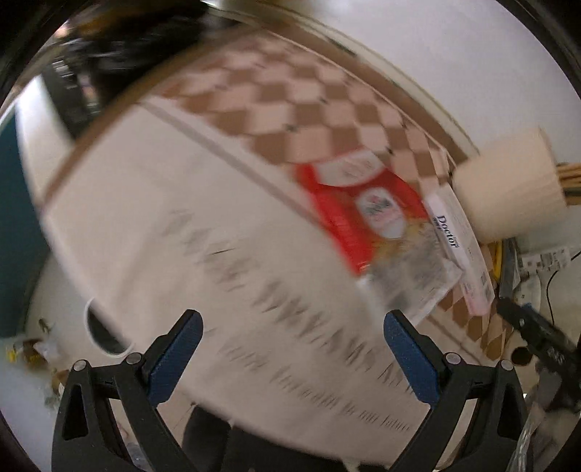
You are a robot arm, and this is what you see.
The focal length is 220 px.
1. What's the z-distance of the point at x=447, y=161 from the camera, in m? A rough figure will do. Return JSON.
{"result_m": 0.33}
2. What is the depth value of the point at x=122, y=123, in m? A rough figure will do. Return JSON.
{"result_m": 0.19}
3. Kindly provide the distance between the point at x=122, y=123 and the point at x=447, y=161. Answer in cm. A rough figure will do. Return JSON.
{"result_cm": 55}
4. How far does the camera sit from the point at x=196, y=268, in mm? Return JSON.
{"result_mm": 197}
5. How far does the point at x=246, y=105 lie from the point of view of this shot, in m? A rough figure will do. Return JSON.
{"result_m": 0.24}
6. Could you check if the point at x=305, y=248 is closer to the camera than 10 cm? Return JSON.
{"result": false}
